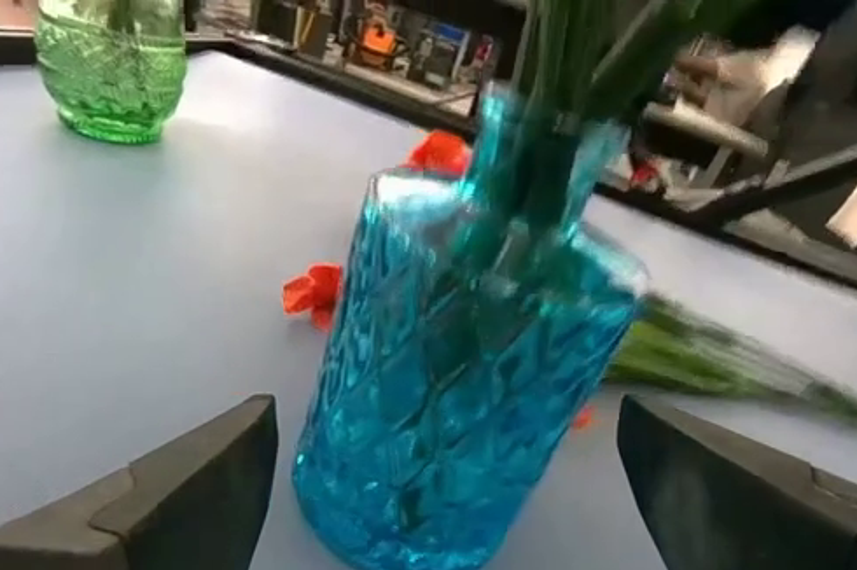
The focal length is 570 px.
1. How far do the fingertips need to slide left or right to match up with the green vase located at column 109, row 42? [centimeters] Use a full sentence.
With respect to the gripper tips, the lateral displacement of the green vase located at column 109, row 42 is 15.9 centimeters to the left.
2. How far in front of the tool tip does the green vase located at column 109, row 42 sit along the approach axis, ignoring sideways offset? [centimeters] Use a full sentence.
The gripper's remaining advance to be level with the green vase located at column 109, row 42 is 21.9 centimeters.
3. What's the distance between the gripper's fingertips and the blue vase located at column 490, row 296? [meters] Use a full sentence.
The separation between the fingertips and the blue vase located at column 490, row 296 measures 0.026 meters.
